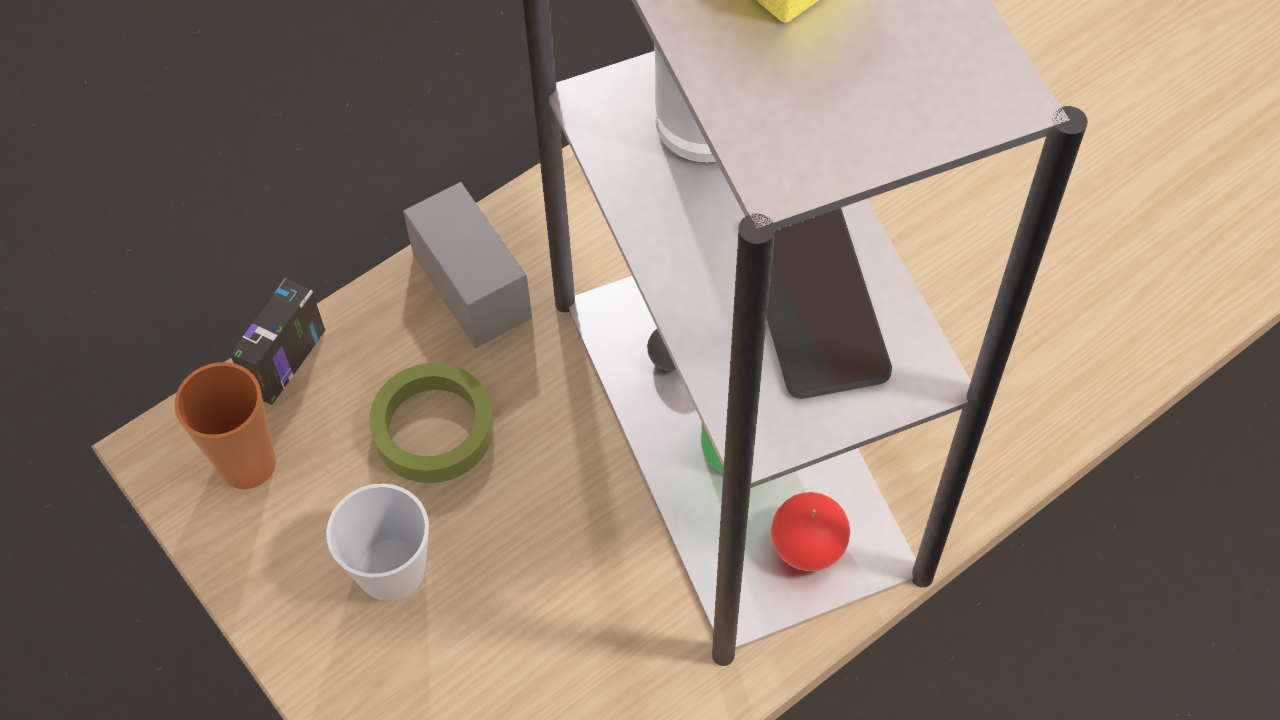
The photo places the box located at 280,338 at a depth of 146 centimeters.
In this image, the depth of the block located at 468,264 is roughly 148 centimeters.
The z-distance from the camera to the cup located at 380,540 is 143 centimeters.
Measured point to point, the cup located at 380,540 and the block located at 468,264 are 24 centimeters apart.
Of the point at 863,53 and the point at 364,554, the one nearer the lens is the point at 863,53.
